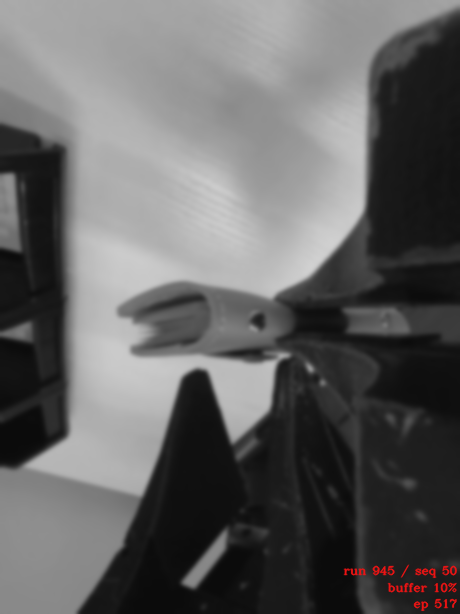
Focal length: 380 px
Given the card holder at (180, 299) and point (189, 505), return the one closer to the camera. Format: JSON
{"estimate": "card holder at (180, 299)"}

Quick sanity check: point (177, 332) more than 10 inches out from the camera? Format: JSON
{"estimate": false}

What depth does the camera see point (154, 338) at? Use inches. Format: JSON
{"estimate_in": 5.4}

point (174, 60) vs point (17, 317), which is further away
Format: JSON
{"estimate": "point (17, 317)"}

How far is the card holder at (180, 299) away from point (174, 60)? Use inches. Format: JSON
{"estimate_in": 5.9}

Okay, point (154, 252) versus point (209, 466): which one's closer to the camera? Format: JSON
{"estimate": "point (209, 466)"}

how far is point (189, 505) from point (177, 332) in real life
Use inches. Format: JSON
{"estimate_in": 3.5}

